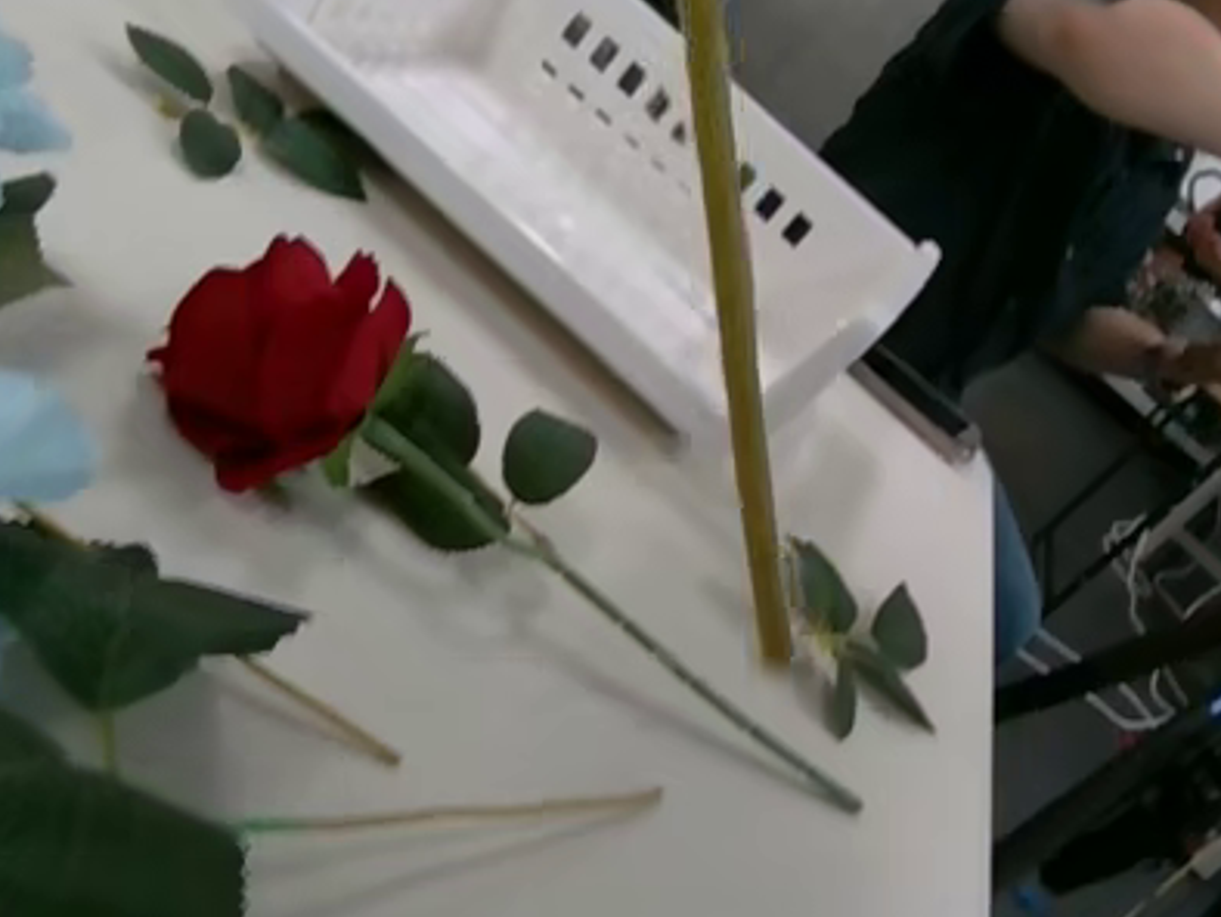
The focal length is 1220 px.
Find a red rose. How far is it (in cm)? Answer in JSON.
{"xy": [274, 367], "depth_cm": 37.3}
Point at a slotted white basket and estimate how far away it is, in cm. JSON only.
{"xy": [460, 35], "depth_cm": 80.0}
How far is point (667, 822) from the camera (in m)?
0.410
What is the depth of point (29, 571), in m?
0.252
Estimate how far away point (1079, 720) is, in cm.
274.9
